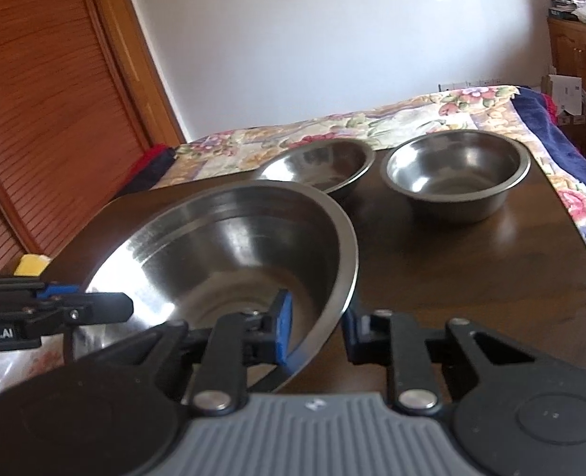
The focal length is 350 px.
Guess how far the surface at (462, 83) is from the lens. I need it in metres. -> I'd say 1.72 metres.
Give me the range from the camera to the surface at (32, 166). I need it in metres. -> Close to 0.86 metres.
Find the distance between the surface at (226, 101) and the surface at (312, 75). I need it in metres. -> It's about 0.62 metres.
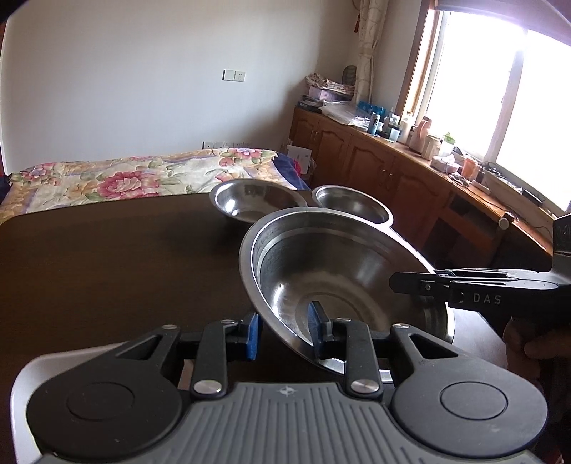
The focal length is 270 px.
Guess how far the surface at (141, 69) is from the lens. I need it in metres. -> I'd say 1.33 metres.
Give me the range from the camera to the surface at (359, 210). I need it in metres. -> Close to 0.45 metres.
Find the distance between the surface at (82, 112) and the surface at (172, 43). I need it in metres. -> It's about 0.80 metres.
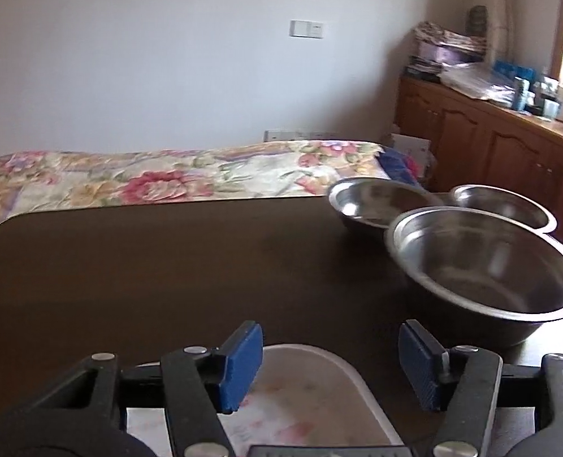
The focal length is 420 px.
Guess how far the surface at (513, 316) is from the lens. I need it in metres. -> I'd say 0.23 metres.
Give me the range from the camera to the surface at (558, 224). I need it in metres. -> Close to 1.28 metres.
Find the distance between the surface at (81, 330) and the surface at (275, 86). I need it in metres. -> It's about 1.99 metres.
